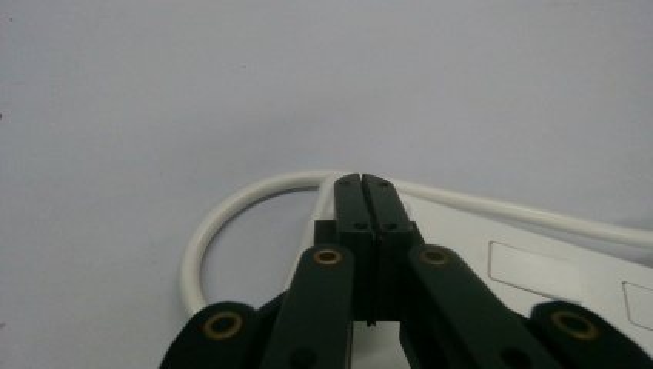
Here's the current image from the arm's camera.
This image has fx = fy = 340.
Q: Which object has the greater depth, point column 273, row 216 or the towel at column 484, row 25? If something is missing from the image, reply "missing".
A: missing
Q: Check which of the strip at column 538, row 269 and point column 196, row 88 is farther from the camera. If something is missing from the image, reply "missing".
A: Point column 196, row 88.
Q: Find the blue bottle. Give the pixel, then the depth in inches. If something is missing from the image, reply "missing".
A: missing
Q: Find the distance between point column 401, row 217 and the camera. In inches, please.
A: About 3.3 inches.
